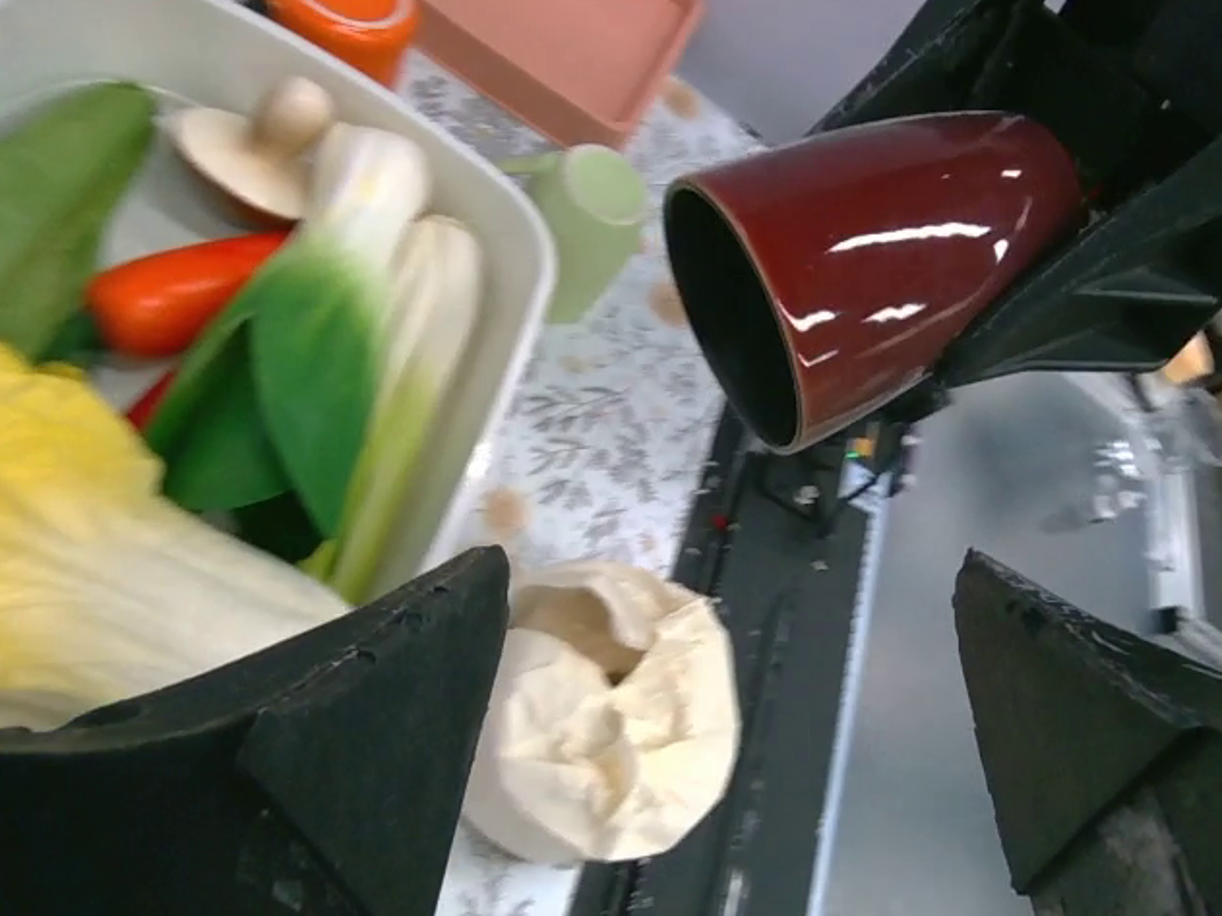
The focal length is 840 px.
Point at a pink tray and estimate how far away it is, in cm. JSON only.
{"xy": [564, 53], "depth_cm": 64.1}
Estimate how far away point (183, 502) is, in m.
0.346
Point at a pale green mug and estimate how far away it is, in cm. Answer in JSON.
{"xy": [585, 188], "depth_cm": 48.6}
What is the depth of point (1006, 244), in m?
0.180
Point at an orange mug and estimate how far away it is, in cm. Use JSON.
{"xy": [336, 26], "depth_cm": 45.0}
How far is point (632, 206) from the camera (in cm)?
50.1
